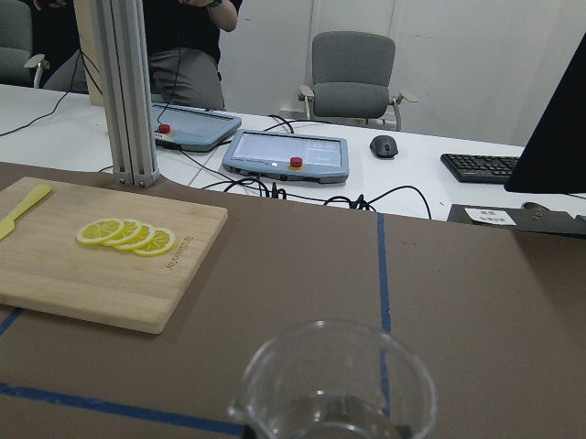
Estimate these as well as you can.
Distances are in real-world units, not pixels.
| range pixel (74, 266) to pixel (43, 206) | 6.2 inches. |
| estimated 3D distance, pixel (71, 327) to pixel (499, 173) | 39.6 inches. |
| pixel (315, 45) depth beyond pixel (499, 173) | 42.4 inches. |
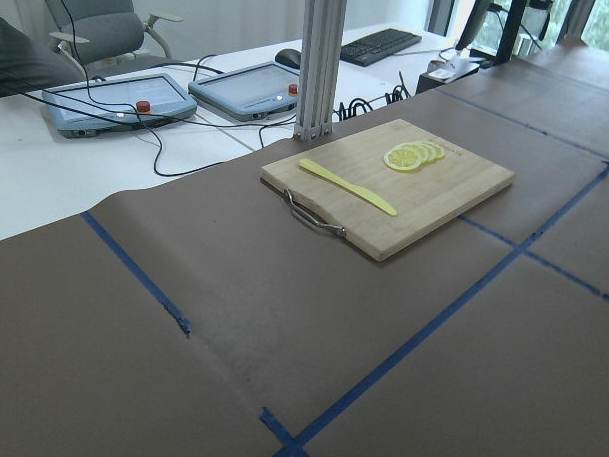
| range pixel (438, 69) to pixel (38, 15) | 72.9 inches. |
| estimated 3D distance, pixel (1, 107) to pixel (586, 199) | 46.3 inches. |
